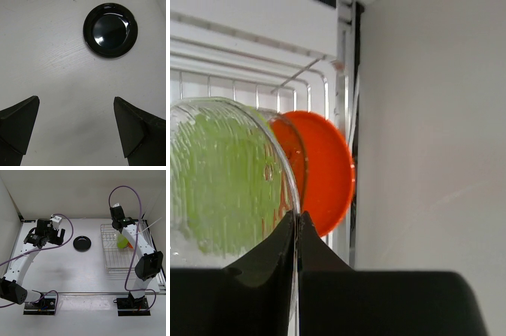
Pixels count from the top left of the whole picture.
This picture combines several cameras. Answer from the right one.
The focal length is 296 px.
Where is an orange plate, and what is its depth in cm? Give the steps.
Pixel: (329, 176)
Endpoints: (313, 112), (335, 226)
Apparent size = sqrt((335 - 313)^2 + (226 - 112)^2) = 116 px
Real size: about 12.6 cm
Distance = focal length * real size / apparent size = 296 * 12.6 / 116 = 32.2 cm
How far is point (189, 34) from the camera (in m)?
0.334
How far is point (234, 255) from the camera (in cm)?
17.7
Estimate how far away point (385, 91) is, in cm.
52.2
